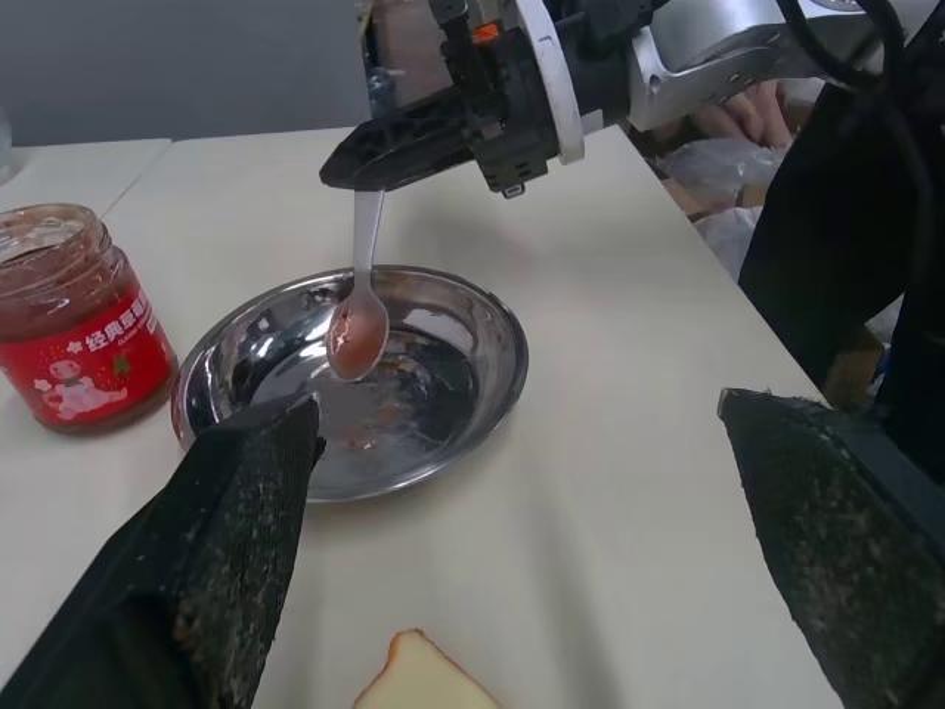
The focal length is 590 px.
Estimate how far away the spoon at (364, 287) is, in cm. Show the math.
Physical size: about 8.4 cm
Opposite edges: (351, 380), (378, 192)
Apparent size = sqrt((378 - 351)^2 + (380 - 192)^2) = 190 px
Distance from the camera = focal length * physical size / apparent size = 590 * 8.4 / 190 = 26.1 cm
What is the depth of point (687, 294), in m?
0.297
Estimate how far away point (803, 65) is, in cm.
24.0
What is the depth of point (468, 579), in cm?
18.2
